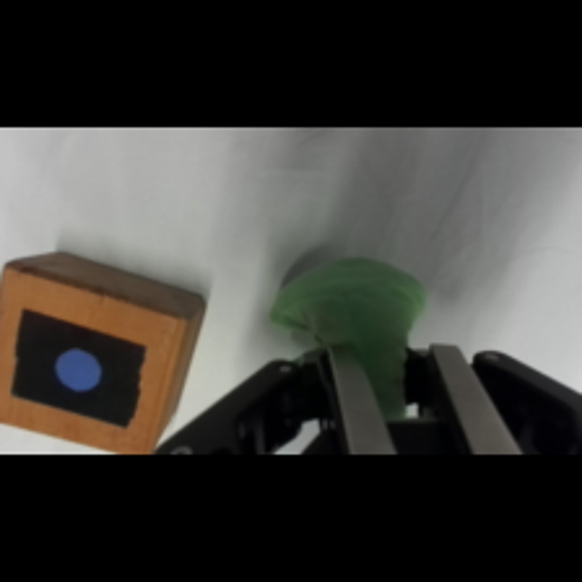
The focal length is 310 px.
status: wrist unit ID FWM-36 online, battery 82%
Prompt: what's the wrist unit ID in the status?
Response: The wrist unit ID is FWM-36.

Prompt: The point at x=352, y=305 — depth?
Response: The estimated depth of the point at x=352, y=305 from the camera is 13.3 cm.

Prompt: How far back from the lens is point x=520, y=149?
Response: The picture puts point x=520, y=149 at a depth of 16.7 cm.

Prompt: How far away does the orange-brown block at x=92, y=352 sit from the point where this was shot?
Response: The camera sees the orange-brown block at x=92, y=352 at a depth of 15.2 cm.

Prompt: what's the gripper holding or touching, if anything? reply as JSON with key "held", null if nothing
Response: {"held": "soft-looking green item"}

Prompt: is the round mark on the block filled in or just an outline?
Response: The round mark is filled in.

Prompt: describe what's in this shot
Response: A gripper has a soft-looking green item between its fingers over a white surface, with a wooden block bearing a black patch and a blue dot off to the left.

